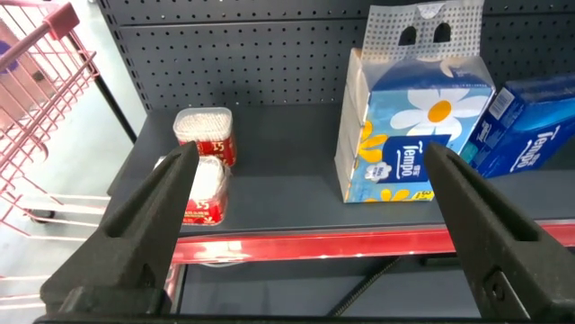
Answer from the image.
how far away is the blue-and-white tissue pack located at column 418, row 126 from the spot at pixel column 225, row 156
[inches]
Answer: 11.3 inches
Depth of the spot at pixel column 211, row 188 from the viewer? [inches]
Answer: 14.8 inches
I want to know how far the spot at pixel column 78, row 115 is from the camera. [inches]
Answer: 54.0 inches
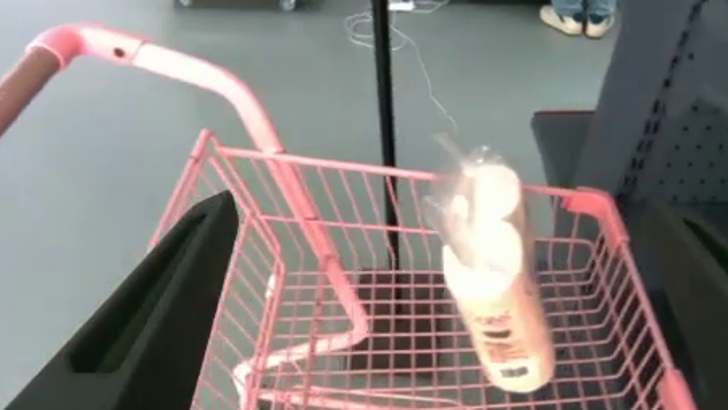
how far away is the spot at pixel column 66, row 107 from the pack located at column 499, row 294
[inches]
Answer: 78.9 inches
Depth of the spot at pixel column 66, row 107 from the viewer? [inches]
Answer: 78.4 inches
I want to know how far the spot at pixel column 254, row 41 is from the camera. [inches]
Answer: 90.2 inches
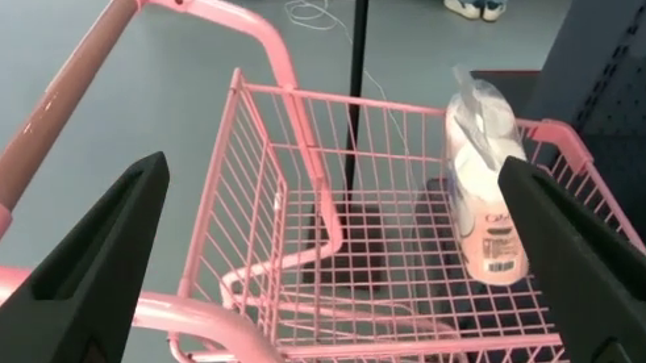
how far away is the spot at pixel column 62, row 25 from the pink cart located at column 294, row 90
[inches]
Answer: 81.3 inches
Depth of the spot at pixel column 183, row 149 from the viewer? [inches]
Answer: 62.7 inches
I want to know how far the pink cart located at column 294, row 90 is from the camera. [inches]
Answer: 24.0 inches
